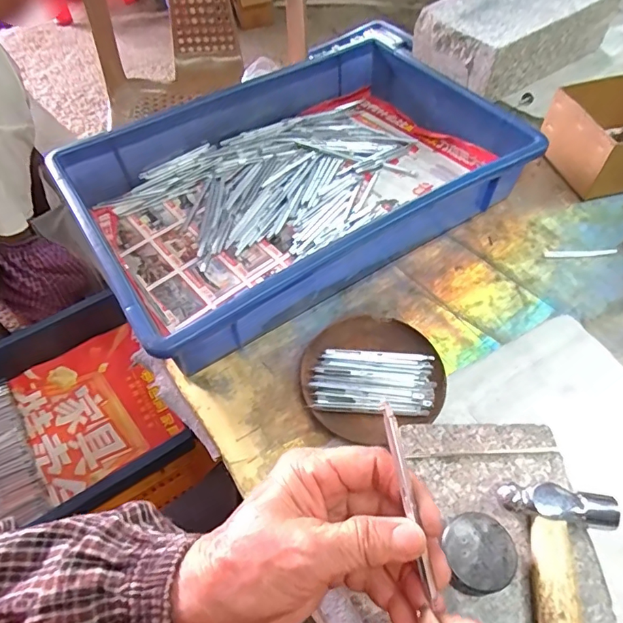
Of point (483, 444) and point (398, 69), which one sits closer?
point (483, 444)

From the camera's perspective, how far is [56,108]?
153.4 centimetres

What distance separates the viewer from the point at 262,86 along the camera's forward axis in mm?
539

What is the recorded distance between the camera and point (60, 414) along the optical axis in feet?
2.228

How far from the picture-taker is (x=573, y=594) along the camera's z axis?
9.33 inches

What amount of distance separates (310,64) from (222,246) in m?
0.259

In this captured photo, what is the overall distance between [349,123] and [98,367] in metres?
0.513

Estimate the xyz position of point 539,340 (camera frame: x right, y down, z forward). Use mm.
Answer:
(198, 25, 405)

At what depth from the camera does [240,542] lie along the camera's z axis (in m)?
0.208

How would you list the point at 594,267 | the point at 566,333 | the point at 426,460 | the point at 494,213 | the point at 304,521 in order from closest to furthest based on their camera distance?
the point at 304,521
the point at 426,460
the point at 566,333
the point at 594,267
the point at 494,213

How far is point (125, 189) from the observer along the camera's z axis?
1.754 ft

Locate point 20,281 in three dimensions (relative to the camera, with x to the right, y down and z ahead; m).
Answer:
(-0.532, -0.054, 0.851)

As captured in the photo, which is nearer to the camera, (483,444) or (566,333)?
(483,444)

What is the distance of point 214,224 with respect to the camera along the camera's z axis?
497 millimetres

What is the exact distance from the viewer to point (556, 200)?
0.515 metres

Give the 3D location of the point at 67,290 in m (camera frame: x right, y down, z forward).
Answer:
(-0.478, -0.042, 0.913)

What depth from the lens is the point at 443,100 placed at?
1.790 ft

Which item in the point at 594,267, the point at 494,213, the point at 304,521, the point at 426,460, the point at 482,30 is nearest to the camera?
the point at 304,521

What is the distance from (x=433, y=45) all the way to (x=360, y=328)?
0.436m

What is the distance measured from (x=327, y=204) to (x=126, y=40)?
1746 millimetres

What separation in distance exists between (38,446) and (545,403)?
0.642 m

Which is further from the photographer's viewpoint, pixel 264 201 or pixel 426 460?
pixel 264 201

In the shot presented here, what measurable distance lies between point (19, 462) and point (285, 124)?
0.574m
